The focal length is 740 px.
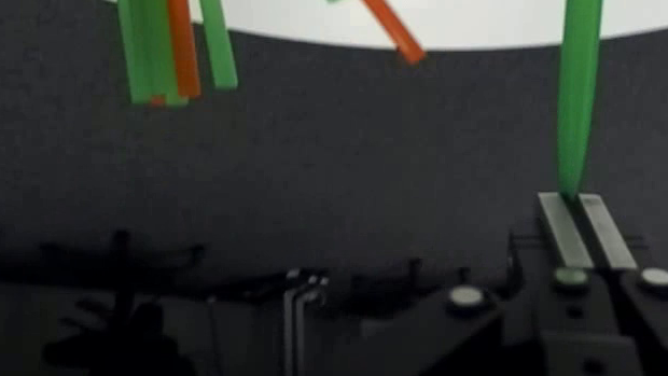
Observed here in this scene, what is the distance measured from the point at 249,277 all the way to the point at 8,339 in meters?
1.083

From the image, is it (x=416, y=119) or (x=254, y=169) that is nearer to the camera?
(x=416, y=119)

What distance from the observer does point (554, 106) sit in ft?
7.449

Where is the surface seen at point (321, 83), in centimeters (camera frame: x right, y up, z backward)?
(-3.1, 30.3, -213.6)

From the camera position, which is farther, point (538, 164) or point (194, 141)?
point (538, 164)

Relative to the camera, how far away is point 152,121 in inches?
90.75

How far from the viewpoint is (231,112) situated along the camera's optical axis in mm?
2279

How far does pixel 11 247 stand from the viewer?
3233mm

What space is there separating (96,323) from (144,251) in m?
0.637

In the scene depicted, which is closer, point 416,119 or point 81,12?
point 81,12

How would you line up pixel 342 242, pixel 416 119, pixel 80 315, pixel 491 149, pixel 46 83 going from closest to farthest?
pixel 46 83
pixel 416 119
pixel 491 149
pixel 342 242
pixel 80 315

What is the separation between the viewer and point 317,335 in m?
4.398

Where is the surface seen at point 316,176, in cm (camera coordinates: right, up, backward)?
(-5.7, 4.5, -269.7)

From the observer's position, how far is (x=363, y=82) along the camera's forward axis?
214.1 centimetres

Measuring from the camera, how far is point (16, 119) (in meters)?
2.273

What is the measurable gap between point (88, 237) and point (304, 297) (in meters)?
1.243

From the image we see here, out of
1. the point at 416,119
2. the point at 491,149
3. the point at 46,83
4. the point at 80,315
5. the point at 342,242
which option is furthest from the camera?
the point at 80,315

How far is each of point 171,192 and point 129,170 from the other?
0.220 metres

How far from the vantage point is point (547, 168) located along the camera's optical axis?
269.2cm

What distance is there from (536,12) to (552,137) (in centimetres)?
195.1

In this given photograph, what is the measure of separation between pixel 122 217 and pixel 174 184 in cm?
37.2

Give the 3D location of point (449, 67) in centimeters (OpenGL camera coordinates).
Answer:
(33.4, 34.7, -207.5)

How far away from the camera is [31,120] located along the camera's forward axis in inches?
90.05
